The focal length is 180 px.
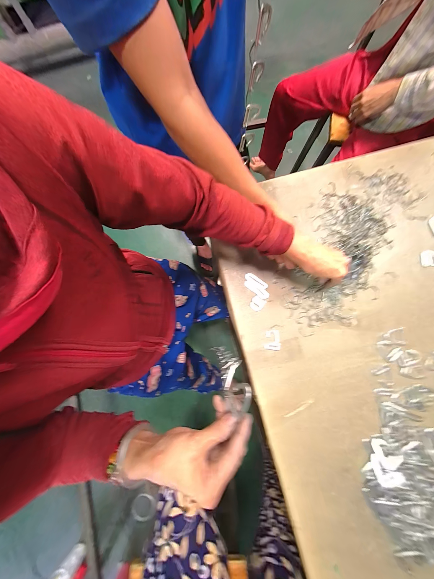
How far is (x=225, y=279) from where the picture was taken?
0.431 m

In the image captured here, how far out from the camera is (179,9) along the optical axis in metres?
0.244

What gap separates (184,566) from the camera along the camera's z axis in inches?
16.13

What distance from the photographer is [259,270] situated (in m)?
0.435

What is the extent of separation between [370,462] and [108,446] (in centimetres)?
47.7

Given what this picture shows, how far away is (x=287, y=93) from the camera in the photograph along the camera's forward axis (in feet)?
2.521

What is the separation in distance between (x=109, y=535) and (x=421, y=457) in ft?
5.617

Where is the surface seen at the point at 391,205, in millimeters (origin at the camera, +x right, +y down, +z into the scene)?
(442, -213, 466)

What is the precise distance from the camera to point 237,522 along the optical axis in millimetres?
631

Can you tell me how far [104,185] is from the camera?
168 mm

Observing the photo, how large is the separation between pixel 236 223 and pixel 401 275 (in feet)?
1.393

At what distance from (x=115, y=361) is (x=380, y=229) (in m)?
0.620

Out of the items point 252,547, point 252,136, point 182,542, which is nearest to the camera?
point 182,542

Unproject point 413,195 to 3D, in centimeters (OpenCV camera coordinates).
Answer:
(50.2, -24.1, 47.1)

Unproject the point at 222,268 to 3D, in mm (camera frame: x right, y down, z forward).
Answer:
(12, -51, 440)

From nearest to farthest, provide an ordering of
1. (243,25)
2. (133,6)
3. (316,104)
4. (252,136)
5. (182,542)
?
1. (133,6)
2. (243,25)
3. (182,542)
4. (316,104)
5. (252,136)

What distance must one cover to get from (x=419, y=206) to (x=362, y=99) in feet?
1.320

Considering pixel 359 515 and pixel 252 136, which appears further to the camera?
pixel 252 136

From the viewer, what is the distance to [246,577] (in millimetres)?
474

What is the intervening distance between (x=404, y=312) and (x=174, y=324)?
0.532 m

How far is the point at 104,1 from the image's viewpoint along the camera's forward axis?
0.171 metres

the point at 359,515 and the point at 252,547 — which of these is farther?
the point at 252,547

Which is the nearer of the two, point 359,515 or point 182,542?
point 359,515
